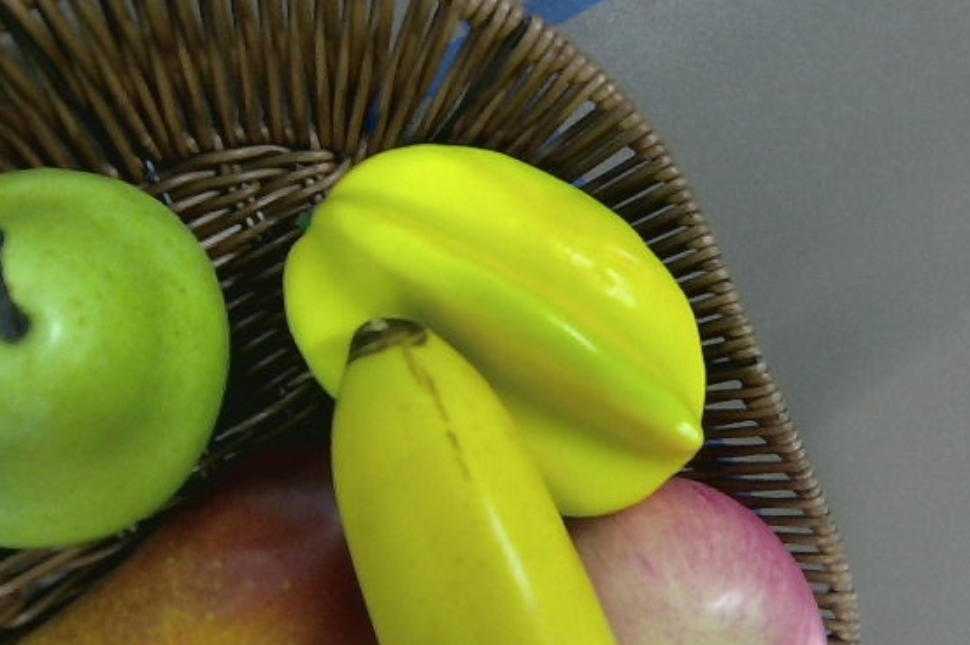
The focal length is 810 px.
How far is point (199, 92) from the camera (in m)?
0.187
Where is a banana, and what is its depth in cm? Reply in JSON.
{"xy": [492, 631], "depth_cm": 12.7}
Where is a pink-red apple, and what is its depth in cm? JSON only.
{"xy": [711, 605], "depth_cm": 17.3}
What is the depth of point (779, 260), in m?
0.255
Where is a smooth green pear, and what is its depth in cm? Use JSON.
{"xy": [83, 325], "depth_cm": 13.8}
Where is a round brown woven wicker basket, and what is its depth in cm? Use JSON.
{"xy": [214, 67], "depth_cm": 18.4}
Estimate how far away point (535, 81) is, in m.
0.191
